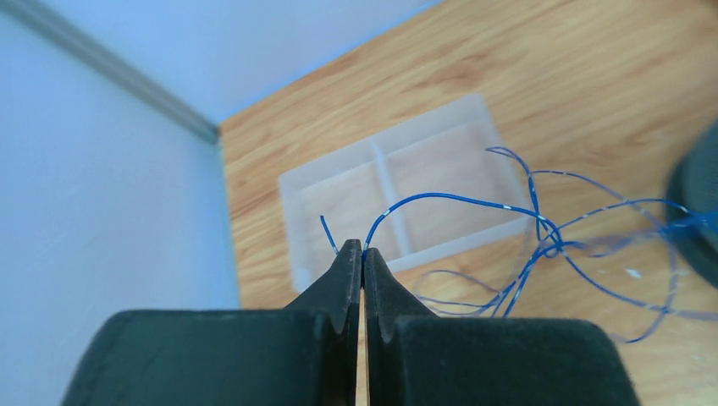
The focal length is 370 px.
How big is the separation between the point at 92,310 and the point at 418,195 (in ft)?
1.31

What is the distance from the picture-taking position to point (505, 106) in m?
0.49

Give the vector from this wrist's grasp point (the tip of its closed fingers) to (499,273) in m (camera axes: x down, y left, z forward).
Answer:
(0.059, -0.156, 0.273)

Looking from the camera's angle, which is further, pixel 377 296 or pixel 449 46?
pixel 449 46

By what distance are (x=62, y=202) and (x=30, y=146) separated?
69mm

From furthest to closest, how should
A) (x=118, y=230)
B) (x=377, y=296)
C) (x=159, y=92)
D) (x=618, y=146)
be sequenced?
(x=159, y=92), (x=118, y=230), (x=618, y=146), (x=377, y=296)

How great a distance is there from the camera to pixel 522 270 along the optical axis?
0.41 m

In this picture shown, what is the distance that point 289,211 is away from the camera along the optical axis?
513 millimetres

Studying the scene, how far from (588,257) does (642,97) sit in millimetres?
205

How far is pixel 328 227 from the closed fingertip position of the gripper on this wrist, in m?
0.38

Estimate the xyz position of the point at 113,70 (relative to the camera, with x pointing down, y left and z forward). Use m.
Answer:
(-0.202, 0.373, 0.534)

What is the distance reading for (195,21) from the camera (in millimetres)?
520

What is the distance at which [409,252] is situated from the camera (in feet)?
1.54

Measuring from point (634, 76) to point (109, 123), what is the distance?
68.9 centimetres

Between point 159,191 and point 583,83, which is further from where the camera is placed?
point 159,191

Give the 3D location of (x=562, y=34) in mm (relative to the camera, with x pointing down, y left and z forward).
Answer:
(-234, -267, 490)

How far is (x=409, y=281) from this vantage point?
45.8cm

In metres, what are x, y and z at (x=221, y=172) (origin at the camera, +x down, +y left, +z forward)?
(-0.063, 0.268, 0.680)

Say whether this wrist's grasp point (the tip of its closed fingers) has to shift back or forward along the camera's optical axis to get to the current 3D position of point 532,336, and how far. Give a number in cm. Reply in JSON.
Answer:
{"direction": "back", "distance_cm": 11.6}

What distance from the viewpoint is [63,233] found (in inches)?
15.53

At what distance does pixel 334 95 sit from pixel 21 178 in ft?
1.36

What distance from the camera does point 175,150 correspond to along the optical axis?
60.9cm

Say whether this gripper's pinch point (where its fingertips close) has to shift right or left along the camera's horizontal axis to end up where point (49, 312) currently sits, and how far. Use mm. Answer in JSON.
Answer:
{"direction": "left", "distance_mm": 310}

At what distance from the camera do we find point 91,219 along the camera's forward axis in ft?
1.41

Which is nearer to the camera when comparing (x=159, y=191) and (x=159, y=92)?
(x=159, y=191)

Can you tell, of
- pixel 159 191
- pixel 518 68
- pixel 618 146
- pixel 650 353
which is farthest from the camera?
pixel 159 191

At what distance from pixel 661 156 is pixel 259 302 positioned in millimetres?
535
